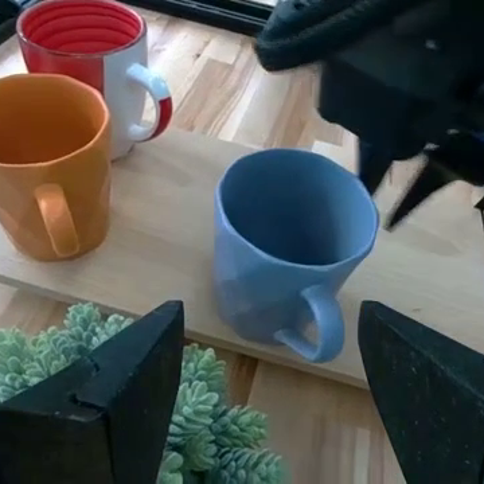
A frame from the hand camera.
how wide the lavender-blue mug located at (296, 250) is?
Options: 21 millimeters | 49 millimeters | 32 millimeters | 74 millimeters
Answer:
74 millimeters
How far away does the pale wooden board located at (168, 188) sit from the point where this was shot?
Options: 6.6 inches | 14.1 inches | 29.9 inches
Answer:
14.1 inches
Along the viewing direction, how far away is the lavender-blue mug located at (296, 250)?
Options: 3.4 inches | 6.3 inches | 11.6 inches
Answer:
11.6 inches
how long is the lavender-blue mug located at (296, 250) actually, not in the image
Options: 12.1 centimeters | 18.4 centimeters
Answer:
12.1 centimeters
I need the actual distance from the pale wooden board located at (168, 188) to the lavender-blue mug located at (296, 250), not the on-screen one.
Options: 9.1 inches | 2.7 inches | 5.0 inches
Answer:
5.0 inches
